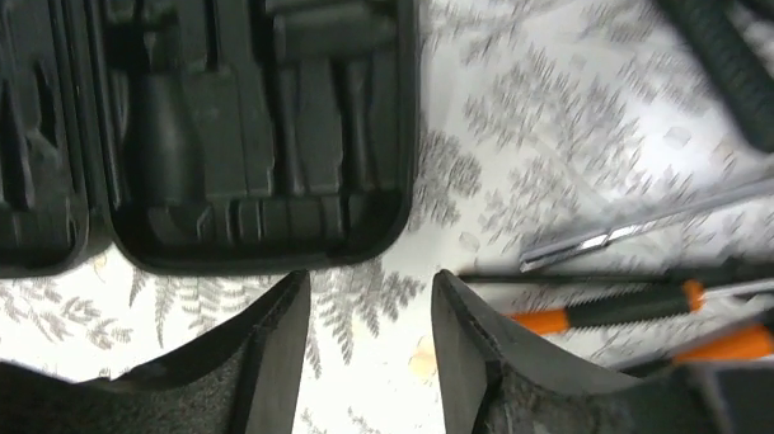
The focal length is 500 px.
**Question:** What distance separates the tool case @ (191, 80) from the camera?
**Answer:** 0.213 meters

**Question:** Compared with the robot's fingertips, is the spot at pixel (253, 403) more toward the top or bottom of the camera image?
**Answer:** bottom

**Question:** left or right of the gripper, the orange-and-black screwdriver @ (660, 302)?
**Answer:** right

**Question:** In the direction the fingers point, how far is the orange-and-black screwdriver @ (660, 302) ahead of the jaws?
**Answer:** 0.010 meters

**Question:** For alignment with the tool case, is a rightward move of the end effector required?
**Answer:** no

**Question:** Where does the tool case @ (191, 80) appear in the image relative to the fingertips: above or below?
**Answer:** above

